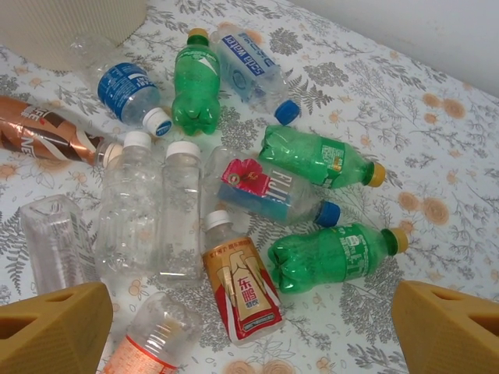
If this image were displayed mirrored, would the green bottle at pixel [335, 257] show up on the right or left half? Return JSON.

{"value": "left"}

To put the green bottle at pixel [335, 257] dead centre, is aiming the camera a bit more to the left the correct fix? Return JSON.

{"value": "no"}

